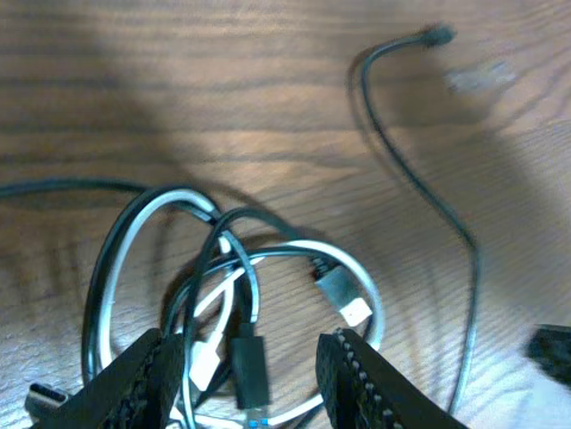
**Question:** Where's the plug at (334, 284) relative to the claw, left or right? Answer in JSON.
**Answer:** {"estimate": "right"}

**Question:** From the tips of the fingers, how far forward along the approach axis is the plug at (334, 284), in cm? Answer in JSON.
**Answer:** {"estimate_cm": 8.8}

